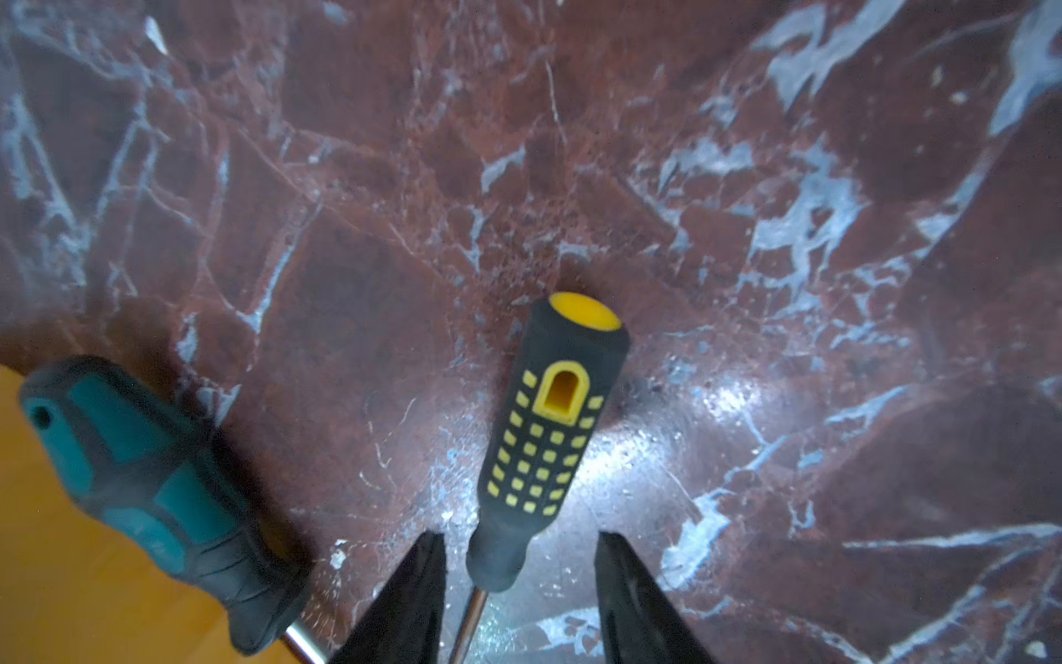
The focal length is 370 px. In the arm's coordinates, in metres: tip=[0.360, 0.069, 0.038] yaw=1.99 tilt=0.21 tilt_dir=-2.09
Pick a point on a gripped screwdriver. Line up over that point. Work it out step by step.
Gripped screwdriver: at (130, 455)
Where the gripper would land: (524, 524)
Offset right in the picture ≈ -0.119 m
Offset up in the picture ≈ 0.009 m
Picture right, in the arm's axes = (cos(yaw), sin(yaw)) = (cos(1.99), sin(1.99)) = (-0.407, 0.913)
Picture up, in the arm's axes = (-sin(yaw), cos(yaw)) = (-0.913, -0.407)
Move = offset right × picture right + offset up × picture up = -0.119 × (-0.407, 0.913) + 0.009 × (-0.913, -0.407) = (0.040, -0.112) m
Goal = tip + move = (0.360, 0.069) + (0.040, -0.112) = (0.400, -0.043) m
Distance to move = √(0.040² + (-0.112)²) = 0.119 m
Lined up before moving (within 0.02 m)? 0.119 ≥ 0.02, so no
